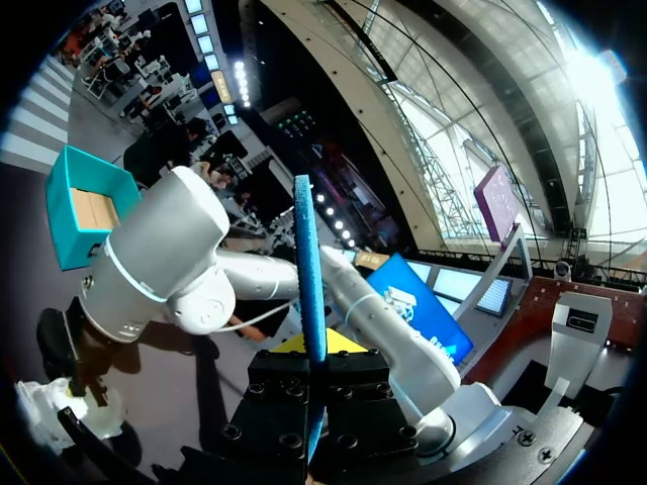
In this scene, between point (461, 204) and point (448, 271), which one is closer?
point (448, 271)

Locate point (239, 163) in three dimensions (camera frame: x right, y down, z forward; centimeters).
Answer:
(-218.7, -224.0, 507.1)

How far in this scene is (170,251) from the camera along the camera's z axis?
0.149 m

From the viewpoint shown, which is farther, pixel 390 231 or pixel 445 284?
pixel 390 231

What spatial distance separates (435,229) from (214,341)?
6.329 meters

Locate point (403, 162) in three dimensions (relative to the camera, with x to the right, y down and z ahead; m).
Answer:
(2.311, -2.399, 5.359)

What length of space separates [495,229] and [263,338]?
2.207 metres

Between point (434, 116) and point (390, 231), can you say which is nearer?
point (434, 116)

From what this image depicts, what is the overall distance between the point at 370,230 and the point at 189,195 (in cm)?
628.3

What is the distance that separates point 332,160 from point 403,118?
2.417 metres

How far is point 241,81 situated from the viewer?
4.323 meters

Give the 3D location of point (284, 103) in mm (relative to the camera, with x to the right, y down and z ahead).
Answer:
(-1058, -4128, 5062)

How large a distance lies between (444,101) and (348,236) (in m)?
4.568

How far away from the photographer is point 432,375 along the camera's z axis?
0.249 metres

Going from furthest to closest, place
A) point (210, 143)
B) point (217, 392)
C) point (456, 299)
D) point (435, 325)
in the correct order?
point (210, 143) → point (456, 299) → point (435, 325) → point (217, 392)

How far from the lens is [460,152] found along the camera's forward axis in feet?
12.536

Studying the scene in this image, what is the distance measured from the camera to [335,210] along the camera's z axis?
6011 millimetres

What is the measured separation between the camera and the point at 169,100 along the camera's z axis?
3200 mm

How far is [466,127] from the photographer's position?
331.3cm

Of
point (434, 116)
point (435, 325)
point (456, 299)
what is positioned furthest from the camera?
point (434, 116)

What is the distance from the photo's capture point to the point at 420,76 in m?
3.418

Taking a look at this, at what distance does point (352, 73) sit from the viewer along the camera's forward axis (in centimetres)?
441.3

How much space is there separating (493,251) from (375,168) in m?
3.932
